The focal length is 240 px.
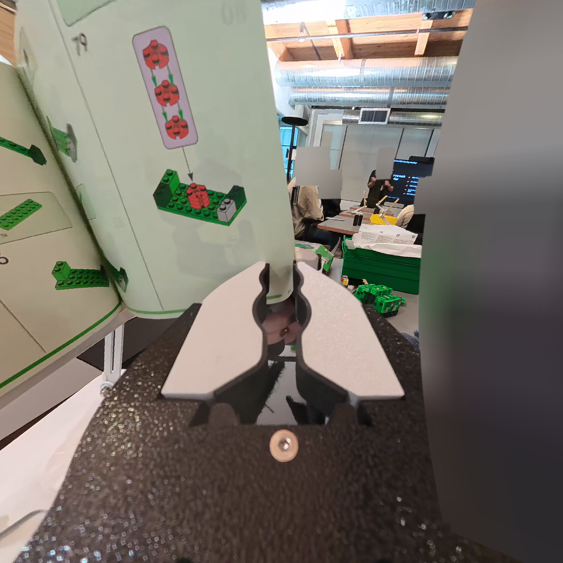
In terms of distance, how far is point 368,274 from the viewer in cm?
81.4

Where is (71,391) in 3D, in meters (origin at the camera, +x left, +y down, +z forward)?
(0.278, 0.146, 0.313)

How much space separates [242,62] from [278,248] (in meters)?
0.086

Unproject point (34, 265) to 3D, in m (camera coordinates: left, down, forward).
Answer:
(0.146, -0.009, 0.140)

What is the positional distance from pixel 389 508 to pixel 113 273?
0.199m

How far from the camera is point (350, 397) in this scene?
63 millimetres

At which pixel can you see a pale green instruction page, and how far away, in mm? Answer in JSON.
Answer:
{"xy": [198, 127], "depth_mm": 117}

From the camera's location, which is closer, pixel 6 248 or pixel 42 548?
pixel 42 548

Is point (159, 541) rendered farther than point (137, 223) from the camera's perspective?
No

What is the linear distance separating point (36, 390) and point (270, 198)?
406 mm

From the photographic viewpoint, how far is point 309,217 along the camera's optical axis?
2509 mm

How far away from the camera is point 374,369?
7.0cm

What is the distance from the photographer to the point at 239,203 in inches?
5.09

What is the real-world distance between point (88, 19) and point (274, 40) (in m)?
4.814

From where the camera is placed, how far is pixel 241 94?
0.110 m

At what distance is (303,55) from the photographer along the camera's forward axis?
4.658 metres

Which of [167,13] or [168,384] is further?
[167,13]

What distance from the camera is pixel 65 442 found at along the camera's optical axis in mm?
249
